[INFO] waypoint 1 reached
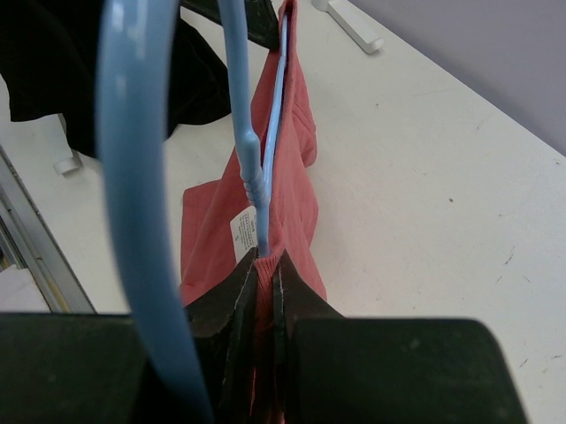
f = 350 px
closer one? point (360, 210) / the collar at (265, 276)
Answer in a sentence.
That's the collar at (265, 276).

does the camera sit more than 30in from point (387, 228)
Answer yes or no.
No

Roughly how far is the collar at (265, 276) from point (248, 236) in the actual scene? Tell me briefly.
Roughly 2.1in in a straight line.

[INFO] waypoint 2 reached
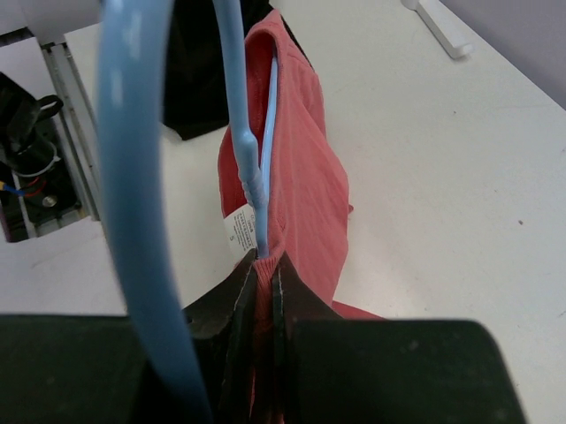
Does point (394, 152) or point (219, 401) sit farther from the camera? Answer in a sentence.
That would be point (394, 152).

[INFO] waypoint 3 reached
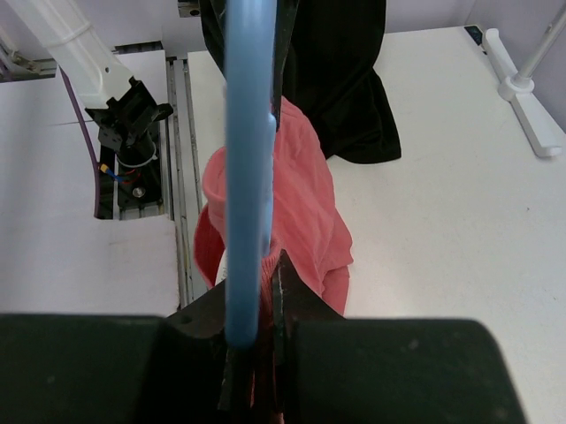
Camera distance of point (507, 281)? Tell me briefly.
Maybe 20.0in.

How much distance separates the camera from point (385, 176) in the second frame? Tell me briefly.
Roughly 20.5in.

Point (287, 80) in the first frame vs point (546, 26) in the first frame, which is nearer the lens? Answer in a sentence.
Point (287, 80) in the first frame is closer to the camera.

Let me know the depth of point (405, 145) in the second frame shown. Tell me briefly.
Roughly 21.4in from the viewpoint.

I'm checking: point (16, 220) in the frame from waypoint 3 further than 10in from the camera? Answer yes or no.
Yes

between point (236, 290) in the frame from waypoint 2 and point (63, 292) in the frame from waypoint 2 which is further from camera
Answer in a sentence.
Point (63, 292) in the frame from waypoint 2, it's more distant.

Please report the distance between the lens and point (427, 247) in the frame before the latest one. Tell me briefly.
Maybe 18.5in.

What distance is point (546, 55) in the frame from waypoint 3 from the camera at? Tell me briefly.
About 26.7in.

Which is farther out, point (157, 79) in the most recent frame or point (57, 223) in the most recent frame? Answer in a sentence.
The farther one is point (157, 79) in the most recent frame.

